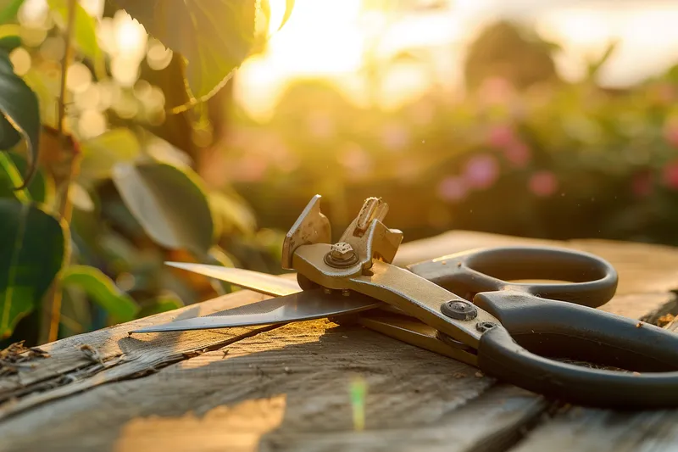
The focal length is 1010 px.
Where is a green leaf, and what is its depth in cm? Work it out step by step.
Location: (167, 204)
Endpoints: (119, 163), (211, 243)
Span in pixels = sqrt((211 - 119)^2 + (243 - 163)^2) = 122 px
Real span ≈ 5.1 cm
Depth = focal length * real span / span in pixels = 1010 * 5.1 / 122 = 42.2 cm
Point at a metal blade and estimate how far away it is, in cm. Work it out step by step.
Location: (276, 311)
Endpoints: (130, 332), (380, 301)
Span in pixels = sqrt((380 - 130)^2 + (332 - 301)^2) = 252 px
Real span ≈ 8.5 cm
Depth = focal length * real span / span in pixels = 1010 * 8.5 / 252 = 34.1 cm
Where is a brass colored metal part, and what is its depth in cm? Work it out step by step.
Location: (392, 291)
Endpoints: (294, 253), (497, 323)
Span in pixels = sqrt((497 - 294)^2 + (323 - 253)^2) = 215 px
Real span ≈ 7.3 cm
Depth = focal length * real span / span in pixels = 1010 * 7.3 / 215 = 34.3 cm
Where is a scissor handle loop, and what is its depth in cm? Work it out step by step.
Location: (525, 266)
Endpoints: (409, 268), (618, 278)
Span in pixels = sqrt((618 - 409)^2 + (278 - 268)^2) = 209 px
Real span ≈ 8.1 cm
Depth = focal length * real span / span in pixels = 1010 * 8.1 / 209 = 39.1 cm
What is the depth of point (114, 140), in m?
0.475
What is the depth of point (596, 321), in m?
0.319
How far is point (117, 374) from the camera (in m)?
0.306
